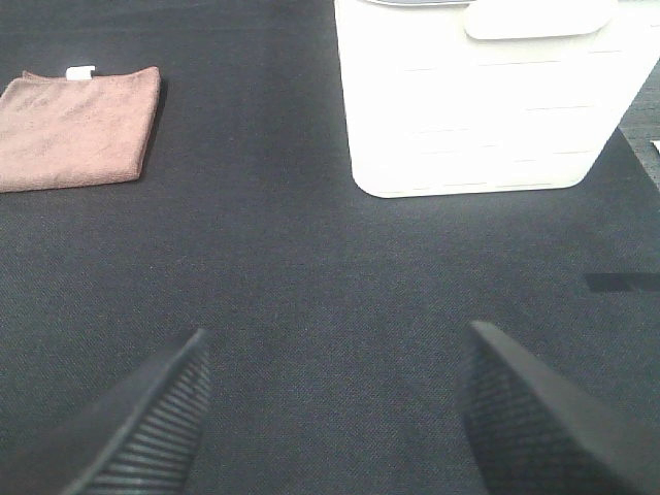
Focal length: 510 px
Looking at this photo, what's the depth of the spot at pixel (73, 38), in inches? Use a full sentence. Relative to the camera, the spot at pixel (73, 38) sits at a depth of 25.7 inches.
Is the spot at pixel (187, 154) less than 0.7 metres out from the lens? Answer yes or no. Yes.
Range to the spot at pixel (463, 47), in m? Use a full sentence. In camera coordinates, the spot at pixel (463, 47) has a depth of 0.332 metres.
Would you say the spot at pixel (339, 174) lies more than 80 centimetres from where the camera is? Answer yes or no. No.
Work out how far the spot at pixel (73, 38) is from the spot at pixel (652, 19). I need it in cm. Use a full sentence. The straight-line distance between the spot at pixel (73, 38) and the spot at pixel (652, 19) is 62.7 centimetres.
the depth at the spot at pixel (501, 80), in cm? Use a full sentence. The range from the camera to the spot at pixel (501, 80) is 35.6 centimetres.
